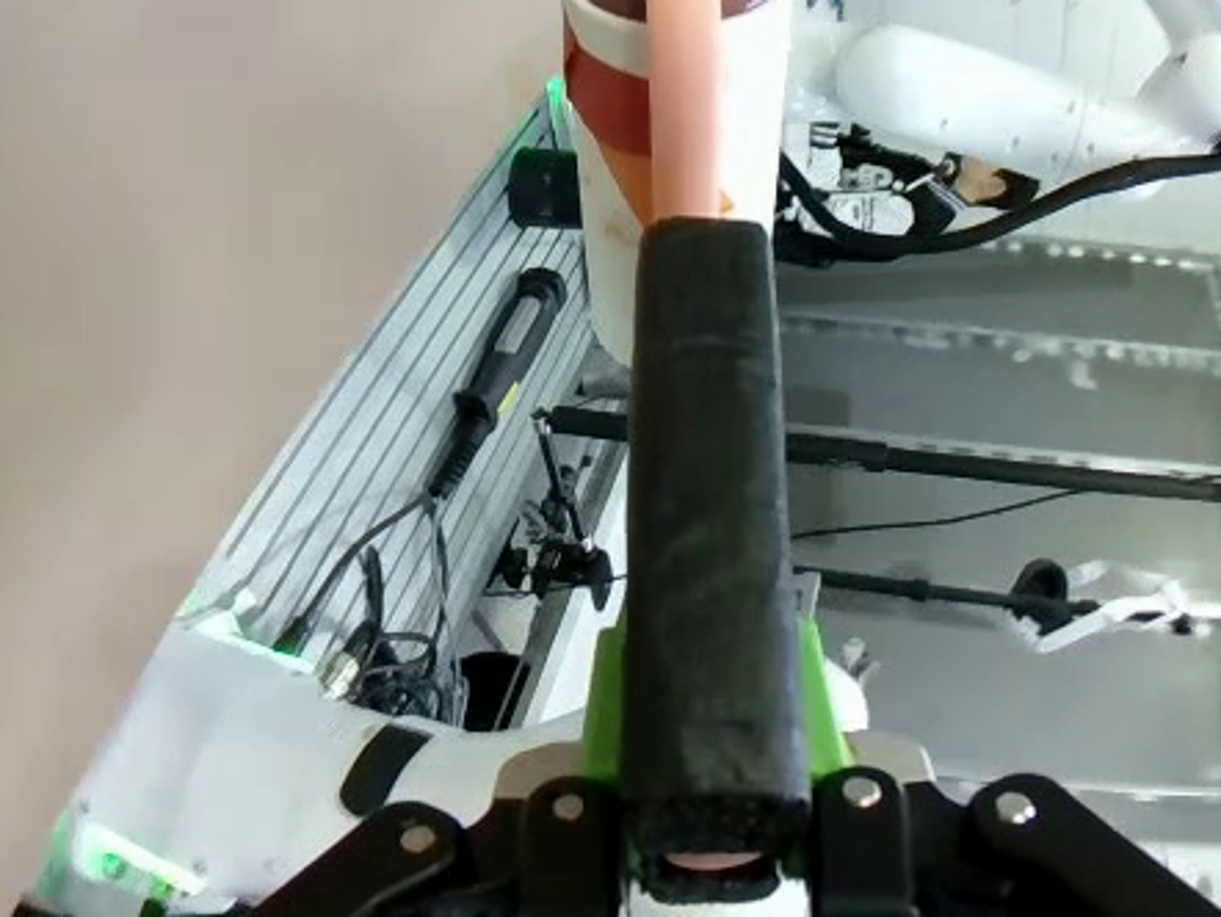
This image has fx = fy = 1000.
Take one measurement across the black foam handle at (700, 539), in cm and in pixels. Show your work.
Physical size: about 1.8 cm
Edges: (628, 539), (785, 539)
Size in pixels = 785 - 628 = 157 px
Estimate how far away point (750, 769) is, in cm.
9.3
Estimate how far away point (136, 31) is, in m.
0.300
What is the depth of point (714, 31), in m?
0.148
